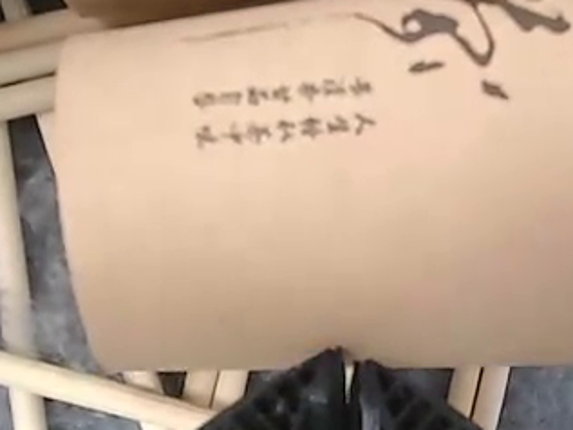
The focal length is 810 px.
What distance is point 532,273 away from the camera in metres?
0.111

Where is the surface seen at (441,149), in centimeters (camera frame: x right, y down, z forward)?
(2.1, -0.9, 11.0)

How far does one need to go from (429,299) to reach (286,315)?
0.070ft

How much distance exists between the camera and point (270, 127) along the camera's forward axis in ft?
0.378

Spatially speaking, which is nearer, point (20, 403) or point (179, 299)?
point (179, 299)

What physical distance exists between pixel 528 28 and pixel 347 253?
0.041m

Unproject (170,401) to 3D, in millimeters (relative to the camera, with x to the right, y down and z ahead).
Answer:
(-22, 36, 159)

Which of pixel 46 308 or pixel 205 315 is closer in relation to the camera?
pixel 205 315

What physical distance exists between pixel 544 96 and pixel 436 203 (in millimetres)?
21

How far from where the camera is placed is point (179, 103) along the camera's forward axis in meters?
0.119

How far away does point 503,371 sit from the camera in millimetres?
172

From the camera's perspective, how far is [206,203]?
115 mm

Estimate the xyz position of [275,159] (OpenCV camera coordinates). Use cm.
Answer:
(-0.1, -0.8, 11.4)

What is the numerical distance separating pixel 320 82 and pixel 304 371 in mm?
42

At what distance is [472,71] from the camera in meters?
0.112

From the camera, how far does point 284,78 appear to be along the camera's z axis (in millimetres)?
118

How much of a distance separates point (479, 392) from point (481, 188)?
76 millimetres

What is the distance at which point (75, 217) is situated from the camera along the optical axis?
4.62 inches

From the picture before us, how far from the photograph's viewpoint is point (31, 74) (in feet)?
0.546

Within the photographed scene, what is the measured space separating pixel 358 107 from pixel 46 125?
0.251 feet
